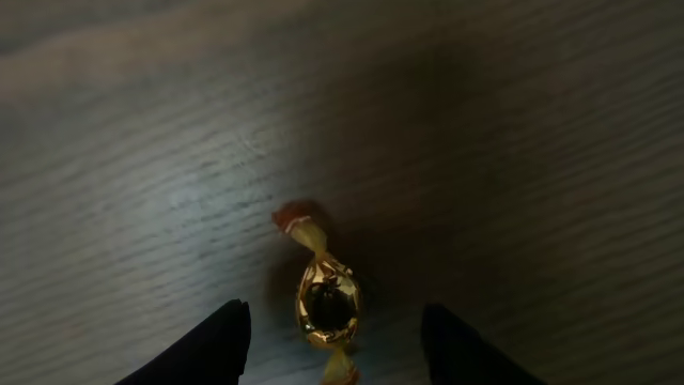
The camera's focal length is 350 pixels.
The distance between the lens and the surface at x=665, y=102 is 4.4 inches.
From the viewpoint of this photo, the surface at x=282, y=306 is 4.4 inches away.
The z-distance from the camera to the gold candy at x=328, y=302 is 4.0 inches.
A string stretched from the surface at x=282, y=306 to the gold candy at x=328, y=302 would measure 0.8 inches.
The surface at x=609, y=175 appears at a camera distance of 4.4 inches.
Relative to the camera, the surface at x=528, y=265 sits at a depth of 4.5 inches.
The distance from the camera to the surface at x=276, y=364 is 2.4 inches.
